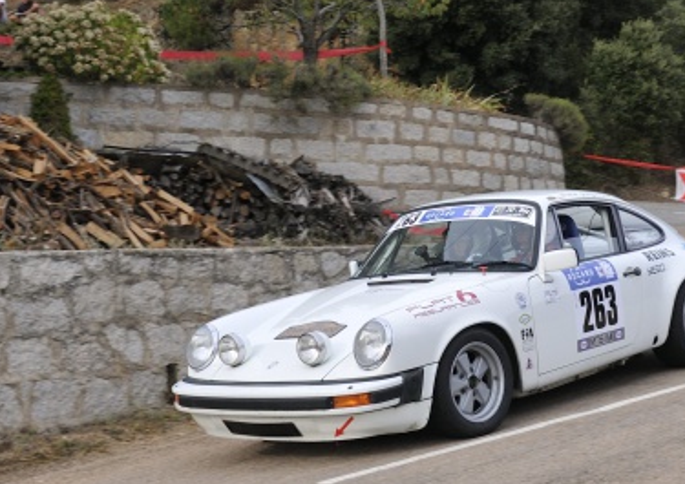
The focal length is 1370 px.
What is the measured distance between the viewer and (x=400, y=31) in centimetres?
3443

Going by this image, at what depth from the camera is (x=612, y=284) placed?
9.66 metres

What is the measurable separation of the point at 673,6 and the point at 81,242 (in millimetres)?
34451

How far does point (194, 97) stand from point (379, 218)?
3.41 meters

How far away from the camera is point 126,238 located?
41.2ft

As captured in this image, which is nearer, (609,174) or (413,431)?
(413,431)

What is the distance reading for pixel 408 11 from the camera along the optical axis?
65.9 ft

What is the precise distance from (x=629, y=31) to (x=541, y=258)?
99.7 ft

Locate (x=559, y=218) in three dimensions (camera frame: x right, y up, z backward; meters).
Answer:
(1.55, 0.17, -9.68)

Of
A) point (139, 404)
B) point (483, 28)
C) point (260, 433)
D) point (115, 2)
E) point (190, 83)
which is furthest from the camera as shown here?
point (115, 2)

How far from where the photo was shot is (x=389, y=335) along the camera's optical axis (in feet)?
26.7

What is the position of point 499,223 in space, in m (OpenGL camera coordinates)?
(1.10, 0.13, -9.51)

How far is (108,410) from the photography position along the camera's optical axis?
33.3ft

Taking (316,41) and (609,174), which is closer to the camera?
(316,41)

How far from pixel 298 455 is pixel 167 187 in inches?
260

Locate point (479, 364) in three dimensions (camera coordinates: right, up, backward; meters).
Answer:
(0.87, -0.78, -8.69)

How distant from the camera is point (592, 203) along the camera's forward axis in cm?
1013

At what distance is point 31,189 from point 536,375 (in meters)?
5.99

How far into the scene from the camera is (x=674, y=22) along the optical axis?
42.5 metres

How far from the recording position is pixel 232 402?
8390mm

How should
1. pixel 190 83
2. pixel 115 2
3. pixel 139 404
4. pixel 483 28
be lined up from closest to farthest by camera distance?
pixel 139 404 < pixel 190 83 < pixel 483 28 < pixel 115 2

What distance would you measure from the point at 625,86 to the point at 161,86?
2279 centimetres
